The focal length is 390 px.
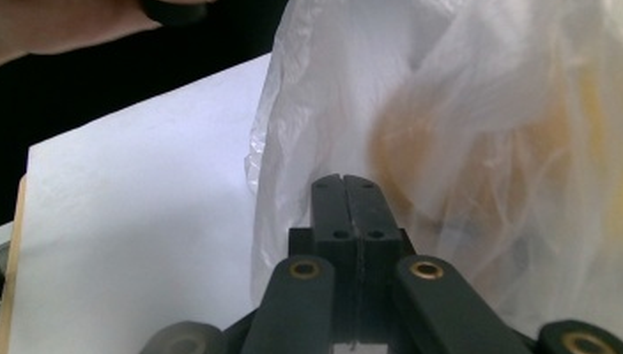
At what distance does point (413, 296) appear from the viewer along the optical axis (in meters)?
0.062

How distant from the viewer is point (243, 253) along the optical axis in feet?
0.845

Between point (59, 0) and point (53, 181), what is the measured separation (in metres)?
0.292

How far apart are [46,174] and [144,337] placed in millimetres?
250

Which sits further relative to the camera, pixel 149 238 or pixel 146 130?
pixel 146 130

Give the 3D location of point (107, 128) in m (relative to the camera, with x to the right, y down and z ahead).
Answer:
(-0.233, -0.055, 0.434)

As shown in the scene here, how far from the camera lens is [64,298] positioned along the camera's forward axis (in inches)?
10.09

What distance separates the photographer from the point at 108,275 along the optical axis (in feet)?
0.869

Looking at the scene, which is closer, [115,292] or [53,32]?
[53,32]

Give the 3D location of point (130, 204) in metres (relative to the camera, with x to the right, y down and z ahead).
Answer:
(-0.153, 0.023, 0.320)

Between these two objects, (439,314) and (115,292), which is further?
(115,292)

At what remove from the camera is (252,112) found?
0.398 metres

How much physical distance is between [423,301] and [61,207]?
0.363 m

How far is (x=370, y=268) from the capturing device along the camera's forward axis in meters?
0.078

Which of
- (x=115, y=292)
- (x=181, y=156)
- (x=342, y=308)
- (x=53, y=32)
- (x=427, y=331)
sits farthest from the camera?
(x=181, y=156)

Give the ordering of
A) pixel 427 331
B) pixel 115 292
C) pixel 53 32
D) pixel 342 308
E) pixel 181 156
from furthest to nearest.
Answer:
1. pixel 181 156
2. pixel 115 292
3. pixel 53 32
4. pixel 342 308
5. pixel 427 331

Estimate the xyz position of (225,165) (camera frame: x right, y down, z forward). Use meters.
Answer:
(-0.075, -0.010, 0.337)

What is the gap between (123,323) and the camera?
23.3 centimetres

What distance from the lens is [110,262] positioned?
0.273 metres

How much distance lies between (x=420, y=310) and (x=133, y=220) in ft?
0.960

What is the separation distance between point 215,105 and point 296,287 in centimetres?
39.0

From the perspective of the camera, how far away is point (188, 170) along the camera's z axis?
1.121ft
